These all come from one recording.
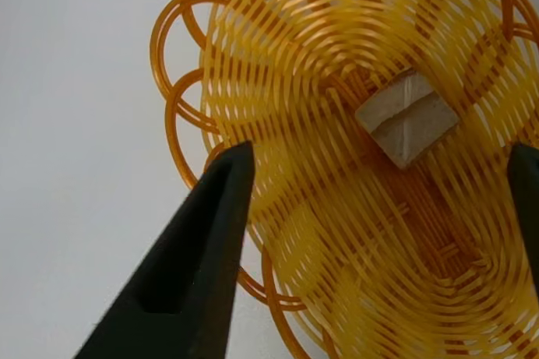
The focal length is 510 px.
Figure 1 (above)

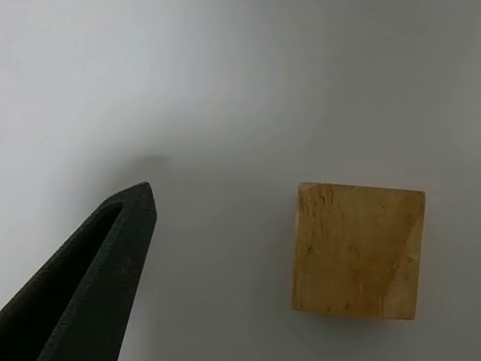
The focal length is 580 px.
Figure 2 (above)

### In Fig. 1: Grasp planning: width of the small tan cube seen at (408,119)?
2.7 cm

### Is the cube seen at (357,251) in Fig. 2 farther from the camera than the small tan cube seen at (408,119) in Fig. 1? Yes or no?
no

